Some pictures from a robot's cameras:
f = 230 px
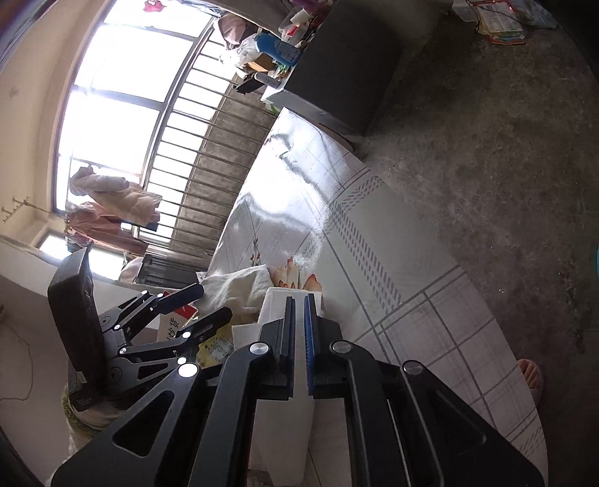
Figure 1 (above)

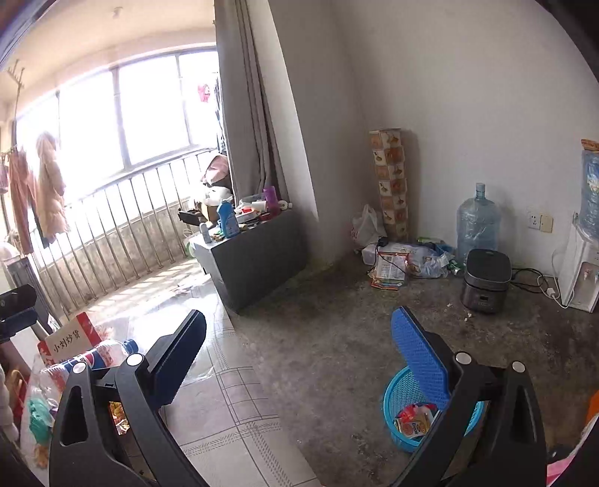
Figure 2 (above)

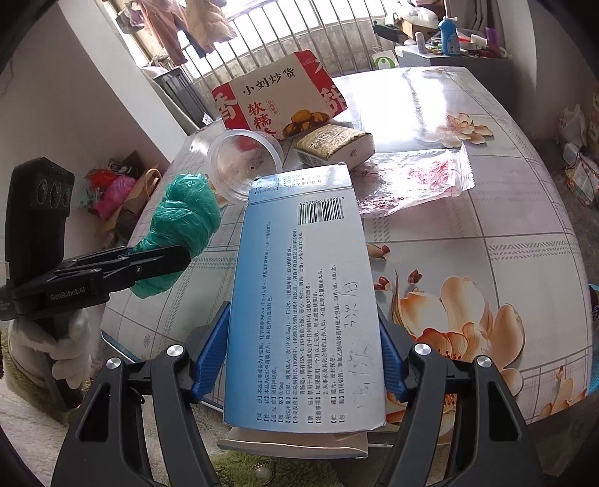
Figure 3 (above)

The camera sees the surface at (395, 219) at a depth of 17.1 centimetres.
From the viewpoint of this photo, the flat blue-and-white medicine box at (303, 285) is 10.5 centimetres away.
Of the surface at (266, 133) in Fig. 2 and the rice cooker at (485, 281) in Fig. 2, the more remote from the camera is the surface at (266, 133) in Fig. 2.
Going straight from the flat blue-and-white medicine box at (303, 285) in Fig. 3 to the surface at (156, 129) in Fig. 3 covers 142.7 centimetres.
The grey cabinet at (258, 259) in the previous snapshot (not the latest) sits 125.5 centimetres from the camera.
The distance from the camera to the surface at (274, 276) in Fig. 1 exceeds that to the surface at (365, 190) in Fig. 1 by 7.4 centimetres.
